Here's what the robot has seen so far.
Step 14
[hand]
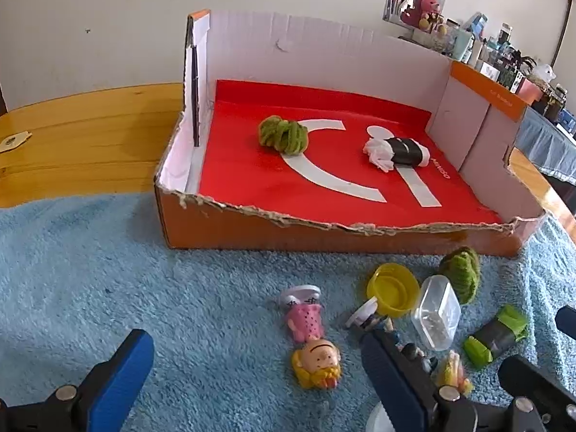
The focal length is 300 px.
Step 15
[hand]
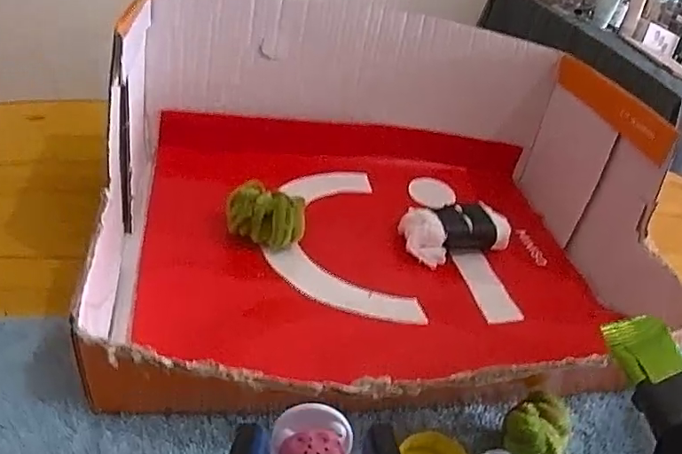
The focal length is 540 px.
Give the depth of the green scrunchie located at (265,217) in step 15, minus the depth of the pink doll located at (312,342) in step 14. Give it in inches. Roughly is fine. 6 inches
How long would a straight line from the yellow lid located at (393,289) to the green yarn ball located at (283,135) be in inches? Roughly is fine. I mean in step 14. 6 inches
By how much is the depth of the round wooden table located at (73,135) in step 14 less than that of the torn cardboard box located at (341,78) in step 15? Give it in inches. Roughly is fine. 3 inches
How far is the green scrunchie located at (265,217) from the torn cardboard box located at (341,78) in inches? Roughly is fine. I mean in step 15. 5 inches
